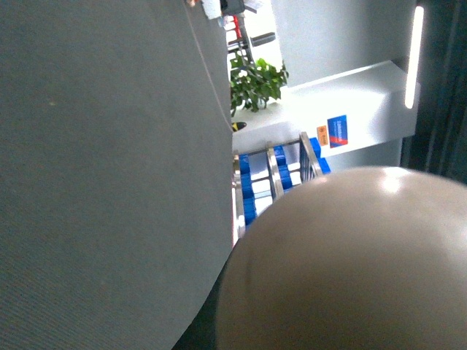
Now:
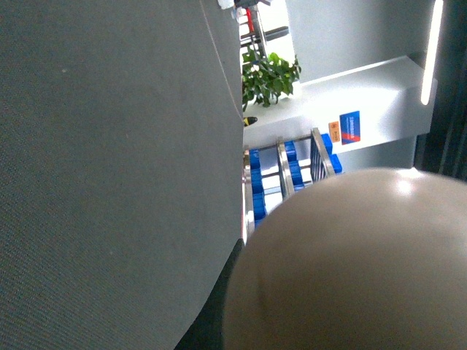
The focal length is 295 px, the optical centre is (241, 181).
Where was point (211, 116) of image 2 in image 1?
[200, 129]
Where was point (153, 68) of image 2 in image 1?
[141, 88]
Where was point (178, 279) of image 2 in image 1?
[169, 300]
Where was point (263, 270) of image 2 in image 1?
on the gripper
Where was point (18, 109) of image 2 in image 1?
[7, 149]
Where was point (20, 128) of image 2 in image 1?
[9, 169]
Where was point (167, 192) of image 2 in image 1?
[157, 213]
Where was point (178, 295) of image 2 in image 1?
[170, 317]
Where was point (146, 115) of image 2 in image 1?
[134, 137]
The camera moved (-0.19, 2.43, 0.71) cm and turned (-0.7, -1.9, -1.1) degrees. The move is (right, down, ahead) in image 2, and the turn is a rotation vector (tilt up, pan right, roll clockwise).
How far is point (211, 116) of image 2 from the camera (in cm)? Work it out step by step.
Same point in image 1: (200, 129)
Lens distortion: small
Corrected for the turn = (200, 129) rotated by (0.7, 1.9, 1.1) degrees = (211, 125)
Disparity in y = 125 - 116 = 9 px, too small to triangulate
Estimated depth ≈ 83.7 cm
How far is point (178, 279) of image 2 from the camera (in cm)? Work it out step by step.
Same point in image 1: (169, 300)
Lens distortion: small
Corrected for the turn = (169, 300) rotated by (0.7, 1.9, 1.1) degrees = (177, 294)
Disparity in y = 294 - 279 = 15 px
Pixels from centre = 294 - 181 = 113 px
Depth = (focal length · move down - pixels from centre · move ahead) / disparity = (295 · 2.43 - 113 · 0.71) / 15 = (716.85 - 80.23) / 15 = 636.62 / 15 = 42.4 cm
